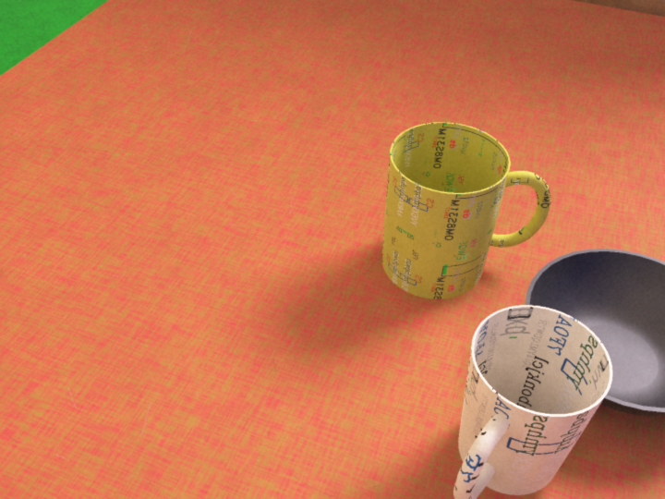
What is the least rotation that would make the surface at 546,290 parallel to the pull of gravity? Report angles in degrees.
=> roughly 31°
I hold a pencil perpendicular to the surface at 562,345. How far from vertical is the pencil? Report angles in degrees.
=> roughly 86°
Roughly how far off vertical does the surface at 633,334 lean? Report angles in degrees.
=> roughly 89°
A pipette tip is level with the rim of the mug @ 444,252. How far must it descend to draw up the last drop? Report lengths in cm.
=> roughly 10.3 centimeters
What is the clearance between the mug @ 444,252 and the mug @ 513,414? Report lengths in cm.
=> roughly 9.3 centimeters
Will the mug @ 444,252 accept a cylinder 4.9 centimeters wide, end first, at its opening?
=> yes
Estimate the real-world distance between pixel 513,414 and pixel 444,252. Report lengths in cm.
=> roughly 16.5 centimeters
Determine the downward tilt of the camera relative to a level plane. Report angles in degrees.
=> roughly 44°
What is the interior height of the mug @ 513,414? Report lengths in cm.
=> roughly 9.4 centimeters
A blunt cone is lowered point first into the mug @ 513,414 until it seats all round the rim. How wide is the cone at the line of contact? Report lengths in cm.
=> roughly 7.4 centimeters
